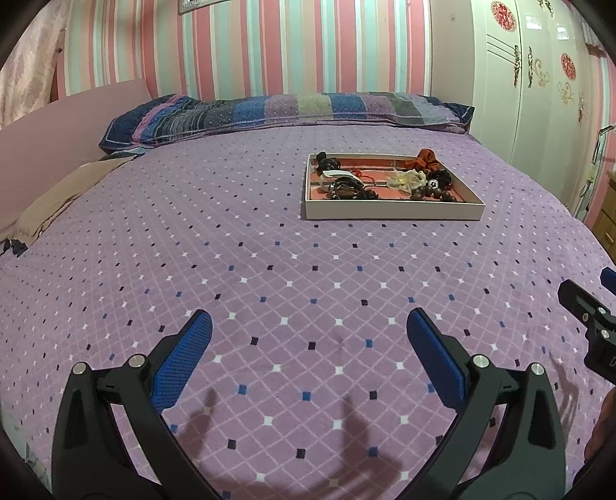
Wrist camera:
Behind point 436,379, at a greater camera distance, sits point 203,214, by 32.6 cm.
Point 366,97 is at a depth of 104.5 cm.
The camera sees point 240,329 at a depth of 21.2 cm.
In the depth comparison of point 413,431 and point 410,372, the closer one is point 413,431.
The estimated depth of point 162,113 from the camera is 112.6 cm.
